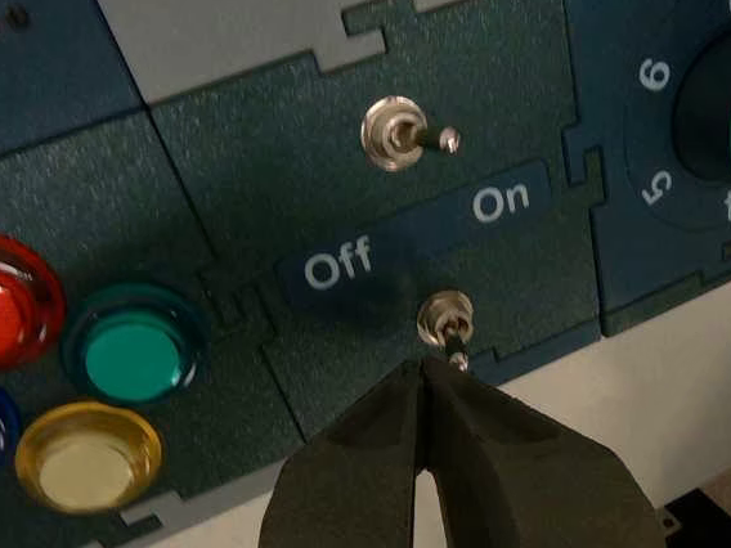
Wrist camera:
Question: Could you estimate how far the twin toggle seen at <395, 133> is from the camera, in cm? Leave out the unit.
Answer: 13.1

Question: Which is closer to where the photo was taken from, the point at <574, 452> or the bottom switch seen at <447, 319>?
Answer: point at <574, 452>

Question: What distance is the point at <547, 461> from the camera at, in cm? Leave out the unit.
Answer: 8.0

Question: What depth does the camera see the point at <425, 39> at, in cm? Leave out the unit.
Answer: 12.9

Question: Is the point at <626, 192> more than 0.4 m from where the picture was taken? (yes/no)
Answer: No.

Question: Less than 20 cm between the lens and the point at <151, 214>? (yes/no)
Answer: Yes.

